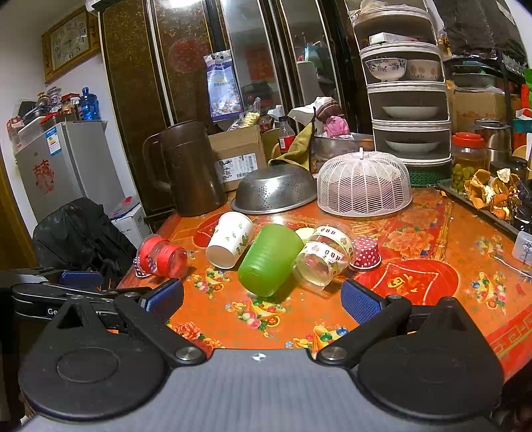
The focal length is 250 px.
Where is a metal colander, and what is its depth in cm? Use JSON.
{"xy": [278, 188], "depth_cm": 59.2}
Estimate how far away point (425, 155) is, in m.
0.518
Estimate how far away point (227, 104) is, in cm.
106.4
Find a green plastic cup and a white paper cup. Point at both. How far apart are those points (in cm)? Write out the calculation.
Green plastic cup: at (266, 264), depth ≈ 30.0 cm
White paper cup: at (231, 237), depth ≈ 38.7 cm
Offset across the image ≈ 6.0 cm
Depth offset = 38.7 - 30.0 = 8.7 cm
Distance = sqrt(offset across the image^2 + depth offset^2) = sqrt(6.0^2 + 8.7^2) = 10.6 cm
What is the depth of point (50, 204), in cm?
111.3
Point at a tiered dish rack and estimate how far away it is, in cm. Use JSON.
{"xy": [427, 168], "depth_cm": 50.5}
